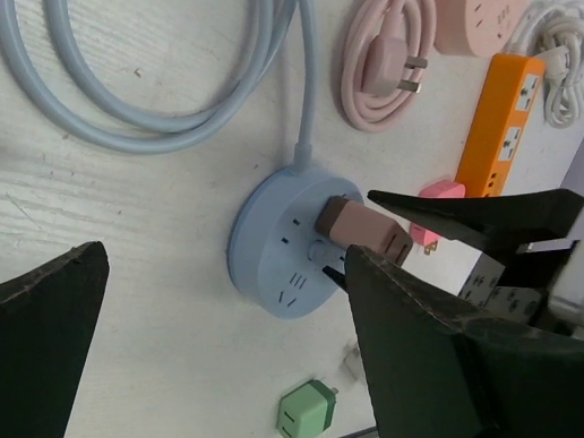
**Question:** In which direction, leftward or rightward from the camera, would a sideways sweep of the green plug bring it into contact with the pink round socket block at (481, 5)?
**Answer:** rightward

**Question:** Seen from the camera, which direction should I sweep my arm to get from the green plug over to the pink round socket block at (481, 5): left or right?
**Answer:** right

